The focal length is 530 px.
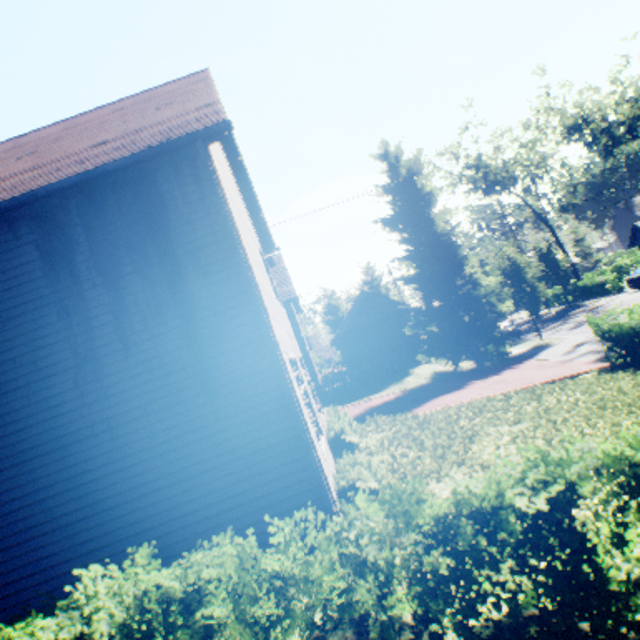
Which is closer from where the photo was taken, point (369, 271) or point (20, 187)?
point (20, 187)

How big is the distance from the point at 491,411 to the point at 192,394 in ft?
34.8

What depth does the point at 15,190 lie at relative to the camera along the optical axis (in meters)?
9.24

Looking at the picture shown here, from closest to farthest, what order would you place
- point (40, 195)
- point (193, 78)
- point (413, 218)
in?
point (40, 195) < point (193, 78) < point (413, 218)

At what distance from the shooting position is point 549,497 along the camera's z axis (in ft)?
16.3

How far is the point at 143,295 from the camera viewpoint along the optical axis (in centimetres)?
902

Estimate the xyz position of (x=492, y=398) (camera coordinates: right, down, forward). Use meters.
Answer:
(5.91, 2.56, 18.97)

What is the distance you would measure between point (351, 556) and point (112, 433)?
5.46m

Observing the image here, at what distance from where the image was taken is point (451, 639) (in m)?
5.46

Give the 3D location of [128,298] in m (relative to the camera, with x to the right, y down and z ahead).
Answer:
(-3.28, -0.41, 9.02)

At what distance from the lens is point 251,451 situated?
8.87 metres

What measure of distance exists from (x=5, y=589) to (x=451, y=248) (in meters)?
25.9

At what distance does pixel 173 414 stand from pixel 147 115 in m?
6.84

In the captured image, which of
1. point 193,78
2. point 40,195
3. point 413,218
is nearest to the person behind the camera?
point 40,195

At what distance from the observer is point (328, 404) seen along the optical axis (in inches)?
1312

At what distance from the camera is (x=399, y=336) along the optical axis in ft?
121

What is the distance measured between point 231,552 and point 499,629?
2.45m

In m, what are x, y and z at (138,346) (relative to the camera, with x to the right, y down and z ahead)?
(-3.06, 0.41, 8.97)

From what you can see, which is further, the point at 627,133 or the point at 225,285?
the point at 627,133

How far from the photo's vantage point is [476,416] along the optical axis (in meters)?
16.2

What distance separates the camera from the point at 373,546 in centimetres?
483

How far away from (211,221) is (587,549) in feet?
22.8
